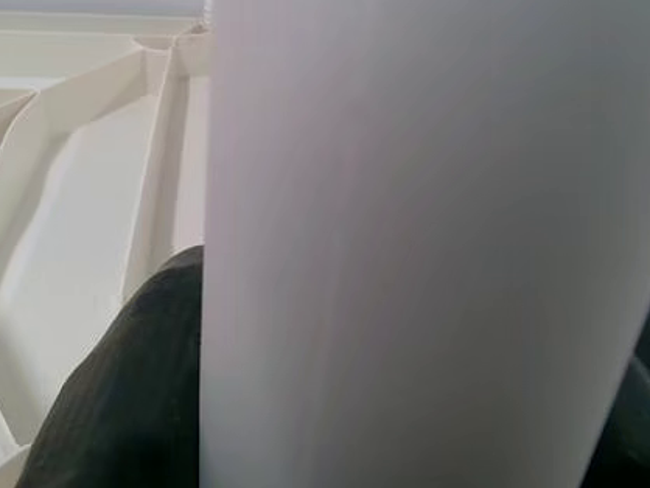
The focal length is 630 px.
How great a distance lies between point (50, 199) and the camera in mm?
297

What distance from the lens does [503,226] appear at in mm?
54

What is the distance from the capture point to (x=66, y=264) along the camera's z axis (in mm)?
256

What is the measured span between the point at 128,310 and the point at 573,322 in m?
0.045

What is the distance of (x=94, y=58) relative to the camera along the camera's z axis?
0.419 m

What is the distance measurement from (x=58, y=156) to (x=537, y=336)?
0.329m

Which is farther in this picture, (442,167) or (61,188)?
(61,188)

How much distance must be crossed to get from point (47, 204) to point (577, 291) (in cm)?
28.5

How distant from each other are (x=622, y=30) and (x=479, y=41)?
0.010 metres

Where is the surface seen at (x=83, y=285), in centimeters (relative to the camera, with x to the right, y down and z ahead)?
(-9.6, 1.6, 24.6)

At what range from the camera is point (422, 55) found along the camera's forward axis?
0.050m

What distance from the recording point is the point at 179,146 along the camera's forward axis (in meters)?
0.349

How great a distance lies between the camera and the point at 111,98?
39.5 centimetres

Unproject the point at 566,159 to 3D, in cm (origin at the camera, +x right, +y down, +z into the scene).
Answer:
(1.9, -0.7, 5.1)

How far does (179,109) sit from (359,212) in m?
0.357

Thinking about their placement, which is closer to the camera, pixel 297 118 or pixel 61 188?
pixel 297 118

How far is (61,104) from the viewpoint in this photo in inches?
14.30

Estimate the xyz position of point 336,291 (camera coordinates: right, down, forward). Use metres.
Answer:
(0.001, 0.004, 0.058)

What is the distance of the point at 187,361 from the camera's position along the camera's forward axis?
2.44 inches
